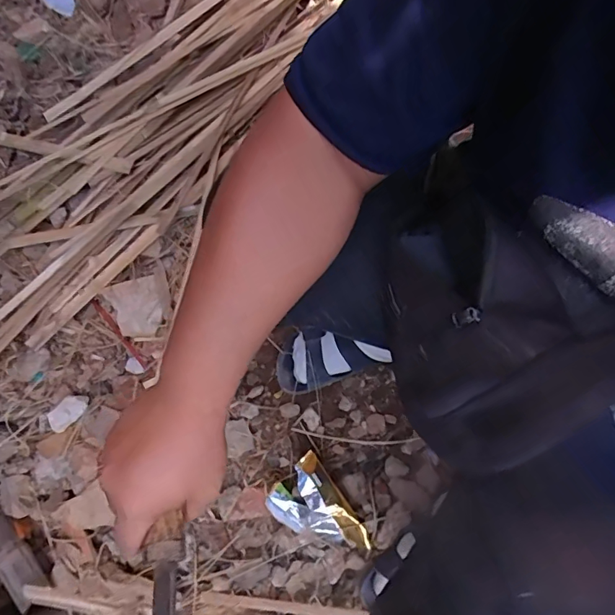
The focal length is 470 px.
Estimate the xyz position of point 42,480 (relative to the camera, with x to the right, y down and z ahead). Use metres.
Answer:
(-0.395, 0.258, 0.694)

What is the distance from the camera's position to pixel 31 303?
0.779m

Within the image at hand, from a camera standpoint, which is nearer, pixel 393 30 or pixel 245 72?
pixel 393 30

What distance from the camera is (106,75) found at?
35.54 inches

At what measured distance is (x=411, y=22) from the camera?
25.1 cm

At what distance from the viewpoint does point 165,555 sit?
329 millimetres

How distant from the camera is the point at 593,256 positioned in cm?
25.1

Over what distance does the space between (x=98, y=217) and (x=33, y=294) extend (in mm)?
167

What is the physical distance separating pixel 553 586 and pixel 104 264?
0.756 m

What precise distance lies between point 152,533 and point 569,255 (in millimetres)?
330

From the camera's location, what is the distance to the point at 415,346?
0.330 meters

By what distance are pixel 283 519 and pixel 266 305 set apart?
0.440 metres

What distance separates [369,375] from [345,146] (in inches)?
20.27

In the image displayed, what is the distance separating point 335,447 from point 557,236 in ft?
1.784

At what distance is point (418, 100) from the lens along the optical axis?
0.906 ft

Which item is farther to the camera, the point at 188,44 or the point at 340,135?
the point at 188,44

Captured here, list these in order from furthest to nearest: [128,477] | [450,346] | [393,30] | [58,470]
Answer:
[58,470]
[128,477]
[450,346]
[393,30]

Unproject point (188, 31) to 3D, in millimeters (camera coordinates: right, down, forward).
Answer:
(-233, -541, 913)

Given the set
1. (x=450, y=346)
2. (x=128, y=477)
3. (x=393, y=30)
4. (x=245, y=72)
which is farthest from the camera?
(x=245, y=72)

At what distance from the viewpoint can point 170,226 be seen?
0.802 m

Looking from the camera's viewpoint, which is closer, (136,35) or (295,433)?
(295,433)

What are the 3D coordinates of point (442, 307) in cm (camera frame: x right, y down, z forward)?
(8.6, 0.0, 29.7)

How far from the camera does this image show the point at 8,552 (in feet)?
2.024
